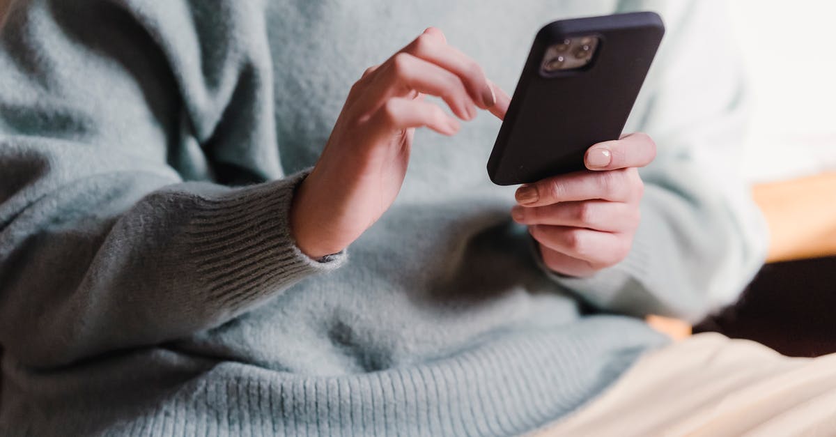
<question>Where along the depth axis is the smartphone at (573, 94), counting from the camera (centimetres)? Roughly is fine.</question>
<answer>The smartphone at (573, 94) sits about 64 centimetres away.</answer>
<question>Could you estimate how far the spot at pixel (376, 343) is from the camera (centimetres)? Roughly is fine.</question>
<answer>Roughly 82 centimetres from the viewpoint.</answer>
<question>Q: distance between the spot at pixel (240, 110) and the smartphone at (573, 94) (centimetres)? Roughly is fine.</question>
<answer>~32 centimetres</answer>
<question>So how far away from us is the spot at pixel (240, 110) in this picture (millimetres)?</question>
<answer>831 millimetres from the camera.</answer>
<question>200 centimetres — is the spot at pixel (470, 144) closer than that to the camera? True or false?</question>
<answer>true</answer>
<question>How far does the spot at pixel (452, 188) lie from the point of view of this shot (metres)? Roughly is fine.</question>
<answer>It's about 0.92 metres away.</answer>
